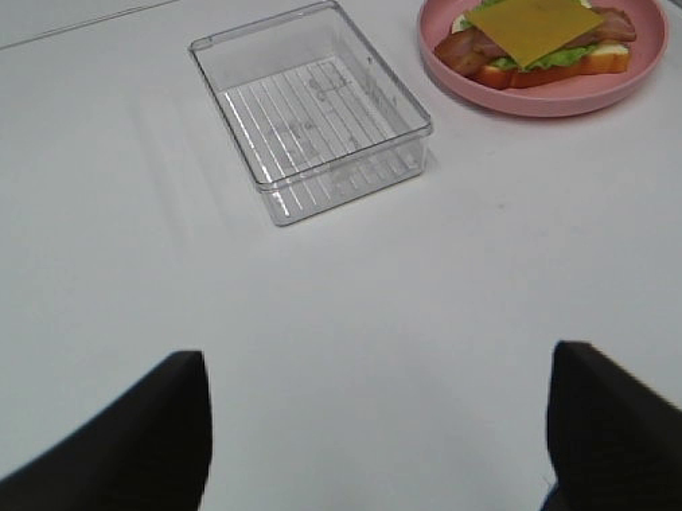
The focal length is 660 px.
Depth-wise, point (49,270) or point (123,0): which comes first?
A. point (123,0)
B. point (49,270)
B.
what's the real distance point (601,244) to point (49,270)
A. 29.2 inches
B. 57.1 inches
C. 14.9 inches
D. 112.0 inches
C.
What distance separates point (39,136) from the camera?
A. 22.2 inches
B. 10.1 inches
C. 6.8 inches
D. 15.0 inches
A.
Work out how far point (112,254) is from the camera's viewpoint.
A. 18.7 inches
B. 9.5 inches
A.
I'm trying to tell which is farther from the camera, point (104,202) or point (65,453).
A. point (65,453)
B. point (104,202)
B.
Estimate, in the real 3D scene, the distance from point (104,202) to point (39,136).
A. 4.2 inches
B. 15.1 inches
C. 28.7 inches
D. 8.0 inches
A.
